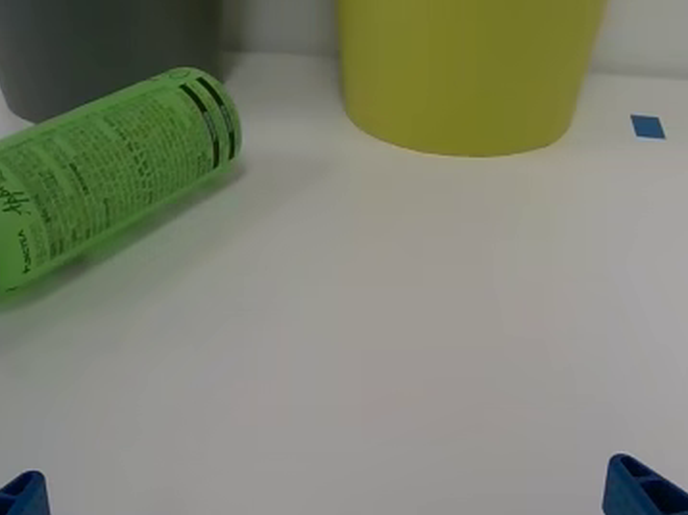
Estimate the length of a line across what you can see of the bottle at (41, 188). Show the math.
Actual span ≈ 5.9 cm
Opposite edges: (19, 134), (71, 258)
Apparent span = √((71 − 19)² + (258 − 134)²) = 134 px
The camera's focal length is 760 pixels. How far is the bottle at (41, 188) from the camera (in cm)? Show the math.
Distance = focal length × actual span / apparent span = 760 × 5.9 / 134 = 33.5 cm
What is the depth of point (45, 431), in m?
0.275
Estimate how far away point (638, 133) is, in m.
0.499
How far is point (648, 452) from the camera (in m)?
0.268
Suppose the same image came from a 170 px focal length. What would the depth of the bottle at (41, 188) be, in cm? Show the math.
Distance = focal length × actual span / apparent span = 170 × 5.9 / 134 = 7.5 cm
